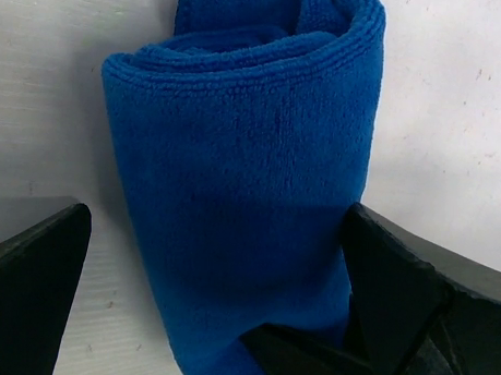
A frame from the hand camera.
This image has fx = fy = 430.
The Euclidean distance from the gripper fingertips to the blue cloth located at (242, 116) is 5.4 centimeters.
